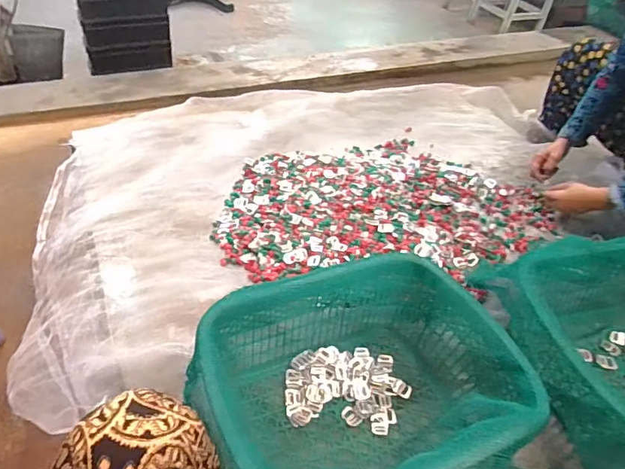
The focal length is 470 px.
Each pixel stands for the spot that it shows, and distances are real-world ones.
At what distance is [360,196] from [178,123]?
602 mm

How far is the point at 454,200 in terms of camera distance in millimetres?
1283

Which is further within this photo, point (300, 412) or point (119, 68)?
point (119, 68)

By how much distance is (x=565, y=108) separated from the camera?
4.877ft

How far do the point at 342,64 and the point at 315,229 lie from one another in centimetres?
132.5

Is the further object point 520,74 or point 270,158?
point 520,74

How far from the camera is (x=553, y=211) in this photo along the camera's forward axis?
1268 millimetres

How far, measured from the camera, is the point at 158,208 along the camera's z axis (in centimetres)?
106.4

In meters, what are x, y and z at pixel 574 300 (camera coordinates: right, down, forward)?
(0.515, 0.129, 0.987)

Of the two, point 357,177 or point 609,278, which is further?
point 357,177

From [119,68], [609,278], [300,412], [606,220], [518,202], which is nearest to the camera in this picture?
[300,412]

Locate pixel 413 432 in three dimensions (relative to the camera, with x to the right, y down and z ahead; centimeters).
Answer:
(15.8, 31.8, 78.3)

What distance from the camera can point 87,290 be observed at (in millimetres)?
894

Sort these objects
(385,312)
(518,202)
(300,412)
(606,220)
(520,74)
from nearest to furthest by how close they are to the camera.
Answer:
1. (300,412)
2. (385,312)
3. (606,220)
4. (518,202)
5. (520,74)

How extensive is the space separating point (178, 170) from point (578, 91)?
3.887 ft

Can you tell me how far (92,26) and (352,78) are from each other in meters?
1.165

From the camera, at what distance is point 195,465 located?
1.118 feet

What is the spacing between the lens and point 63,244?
0.935m

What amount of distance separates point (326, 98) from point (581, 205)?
86.2cm

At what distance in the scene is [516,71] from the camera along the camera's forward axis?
2.546 meters

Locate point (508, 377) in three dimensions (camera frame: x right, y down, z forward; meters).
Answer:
(0.296, 0.217, 0.752)

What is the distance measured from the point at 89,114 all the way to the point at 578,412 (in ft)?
5.263

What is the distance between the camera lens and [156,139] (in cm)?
128.9
